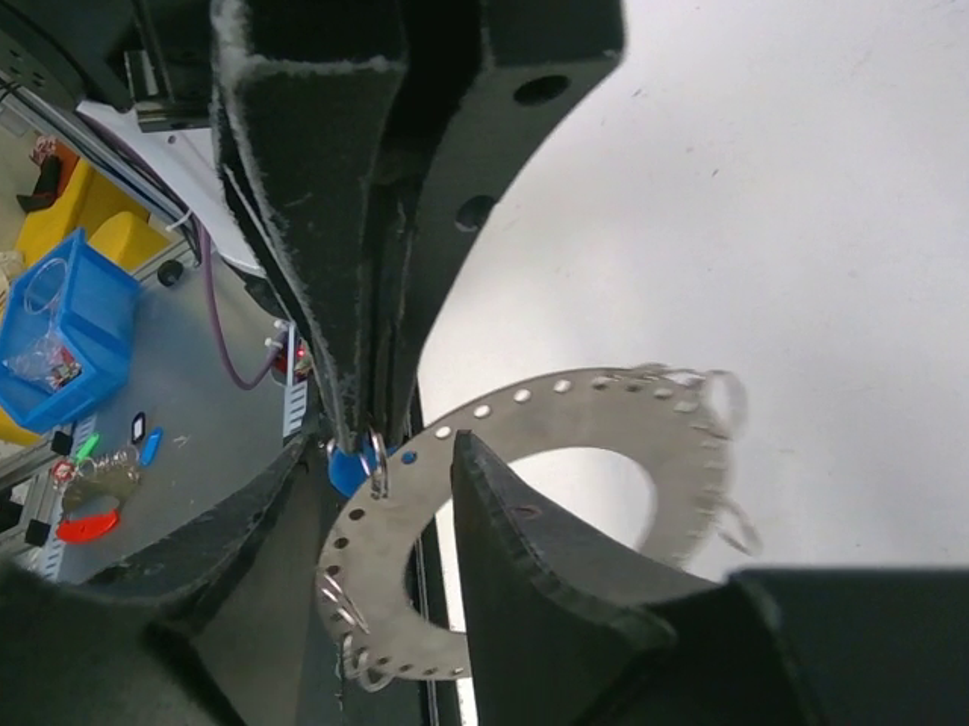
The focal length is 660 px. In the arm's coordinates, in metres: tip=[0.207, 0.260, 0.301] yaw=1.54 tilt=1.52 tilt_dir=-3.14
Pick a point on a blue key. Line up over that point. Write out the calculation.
Blue key: at (345, 469)
Where the gripper would land: (694, 668)
Gap right in the picture: about -0.025 m
Gap up in the picture: about 0.009 m
Picture right, in the arm's axes = (cos(yaw), sin(yaw)) = (cos(1.54), sin(1.54)) = (0.031, 1.000)
Picture up, in the arm's axes = (-sin(yaw), cos(yaw)) = (-1.000, 0.031)
Move = gap right * picture right + gap up * picture up = -0.025 * (0.031, 1.000) + 0.009 * (-1.000, 0.031) = (-0.010, -0.025) m
Goal = tip + move = (0.207, 0.260) + (-0.010, -0.025) = (0.197, 0.235) m
Distance to move = sqrt((-0.010)^2 + (-0.025)^2) = 0.027 m
Lined up before moving (within 0.02 m)? 0.027 >= 0.02, so no
